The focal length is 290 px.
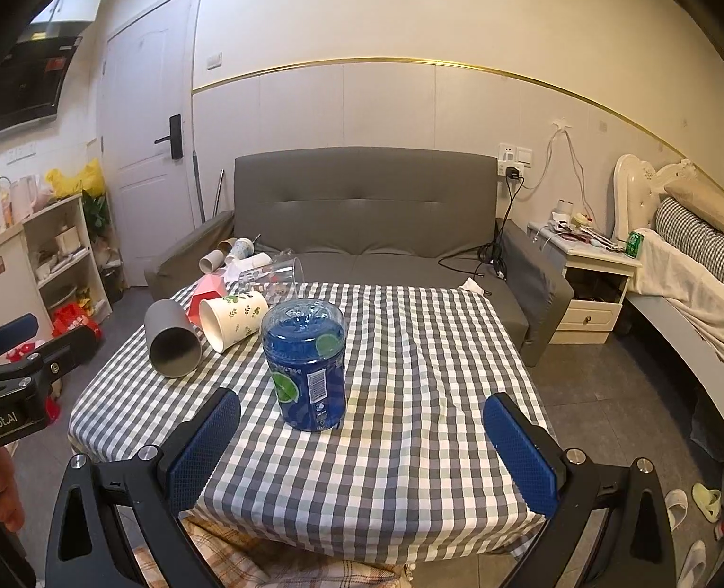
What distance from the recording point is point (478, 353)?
1.150 ft

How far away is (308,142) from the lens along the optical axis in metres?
1.185

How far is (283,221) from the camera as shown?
4.020 feet

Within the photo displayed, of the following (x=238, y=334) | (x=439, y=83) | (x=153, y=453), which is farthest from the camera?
(x=439, y=83)

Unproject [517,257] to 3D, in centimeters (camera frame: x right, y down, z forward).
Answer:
(55.6, -13.6, 93.5)

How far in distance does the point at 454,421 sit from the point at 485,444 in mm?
41

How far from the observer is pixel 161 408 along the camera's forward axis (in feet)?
0.844

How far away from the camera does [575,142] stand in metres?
0.995

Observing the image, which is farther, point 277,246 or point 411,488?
point 277,246

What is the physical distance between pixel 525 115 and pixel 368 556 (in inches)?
59.87

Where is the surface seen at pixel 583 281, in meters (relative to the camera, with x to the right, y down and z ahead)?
(1.093, -0.076, 1.142)

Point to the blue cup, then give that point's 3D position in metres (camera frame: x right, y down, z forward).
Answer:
[304,366], at (-0.043, 0.054, 0.211)

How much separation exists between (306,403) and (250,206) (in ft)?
3.954

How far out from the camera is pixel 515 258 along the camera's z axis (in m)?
0.956

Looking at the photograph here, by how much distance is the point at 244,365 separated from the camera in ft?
1.092

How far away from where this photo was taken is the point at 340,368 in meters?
0.237

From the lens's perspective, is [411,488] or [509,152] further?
[509,152]

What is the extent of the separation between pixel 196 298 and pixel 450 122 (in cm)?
120.6
